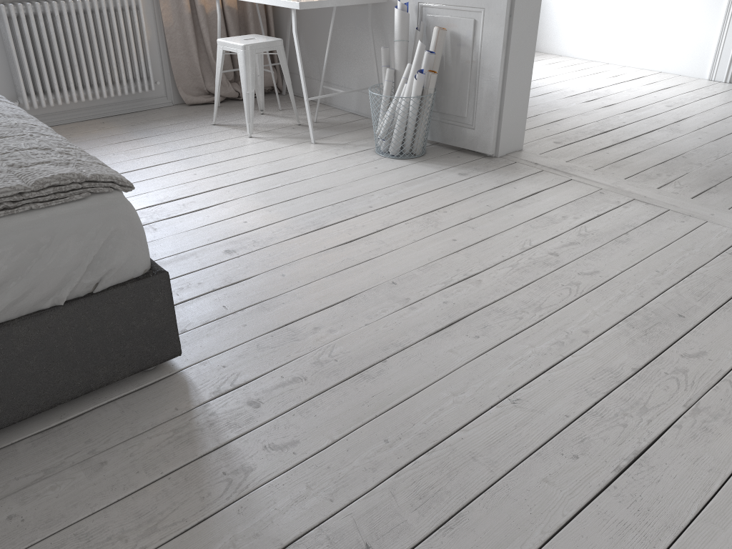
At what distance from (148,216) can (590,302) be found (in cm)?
188

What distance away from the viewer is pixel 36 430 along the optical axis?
162 centimetres

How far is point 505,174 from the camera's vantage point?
10.9 feet

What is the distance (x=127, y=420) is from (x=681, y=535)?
4.41 ft

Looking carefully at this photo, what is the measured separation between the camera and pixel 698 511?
141 cm

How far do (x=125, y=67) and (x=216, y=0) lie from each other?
0.75m

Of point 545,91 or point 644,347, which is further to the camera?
point 545,91

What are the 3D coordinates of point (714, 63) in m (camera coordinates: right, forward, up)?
(2.93, 5.33, 1.76)

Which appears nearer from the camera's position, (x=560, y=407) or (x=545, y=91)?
(x=560, y=407)

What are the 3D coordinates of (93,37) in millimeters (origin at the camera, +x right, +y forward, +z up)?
(-1698, 3947, 1462)

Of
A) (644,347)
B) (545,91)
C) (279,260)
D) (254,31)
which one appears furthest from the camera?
(545,91)

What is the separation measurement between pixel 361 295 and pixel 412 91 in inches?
60.7

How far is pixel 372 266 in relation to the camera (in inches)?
95.2

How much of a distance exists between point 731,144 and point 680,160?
1.72ft

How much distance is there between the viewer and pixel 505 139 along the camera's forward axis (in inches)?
139

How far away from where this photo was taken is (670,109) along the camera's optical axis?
4.54 metres

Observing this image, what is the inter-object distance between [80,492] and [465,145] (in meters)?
2.77

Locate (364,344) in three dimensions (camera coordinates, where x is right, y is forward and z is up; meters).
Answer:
(0.00, 1.95, -0.22)

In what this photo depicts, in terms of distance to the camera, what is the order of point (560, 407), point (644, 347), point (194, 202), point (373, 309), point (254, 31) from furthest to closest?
point (254, 31) > point (194, 202) > point (373, 309) > point (644, 347) > point (560, 407)

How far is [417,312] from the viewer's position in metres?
2.12

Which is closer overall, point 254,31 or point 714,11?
point 254,31

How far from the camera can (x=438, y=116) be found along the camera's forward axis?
12.0 ft

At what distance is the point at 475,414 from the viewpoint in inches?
66.3
